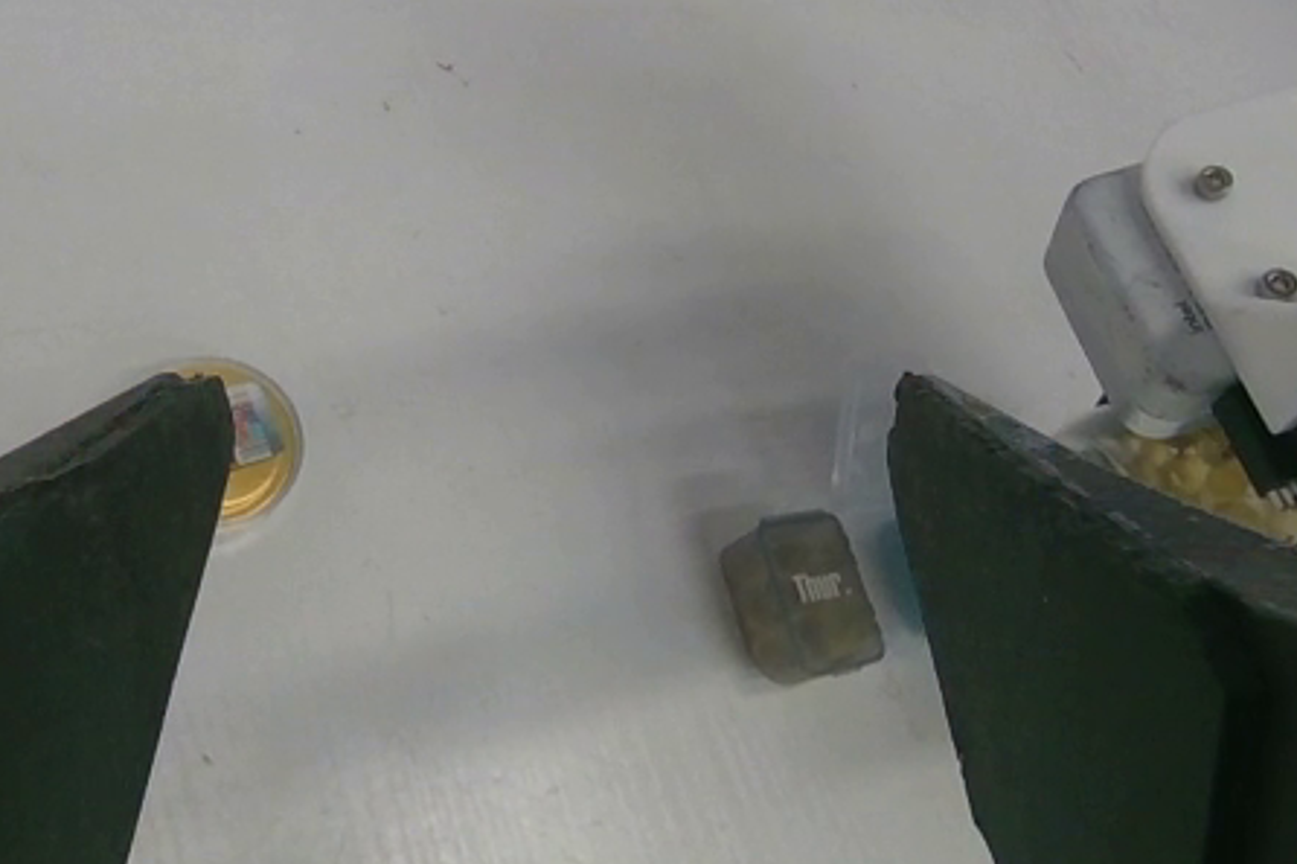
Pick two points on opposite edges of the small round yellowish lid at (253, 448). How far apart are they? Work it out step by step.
True size ≈ 3.5 cm
Edges: (224, 359), (272, 505)
Apparent size = √((272 - 224)² + (505 - 359)²) = 154 px
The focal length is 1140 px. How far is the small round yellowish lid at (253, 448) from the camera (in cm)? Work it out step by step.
Distance = focal length × true size / apparent size = 1140 × 3.5 / 154 = 25.9 cm
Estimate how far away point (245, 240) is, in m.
0.29
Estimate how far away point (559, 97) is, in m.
0.36
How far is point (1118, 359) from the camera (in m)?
0.19
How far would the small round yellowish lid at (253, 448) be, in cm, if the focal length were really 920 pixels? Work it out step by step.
Distance = focal length × true size / apparent size = 920 × 3.5 / 154 = 20.9 cm
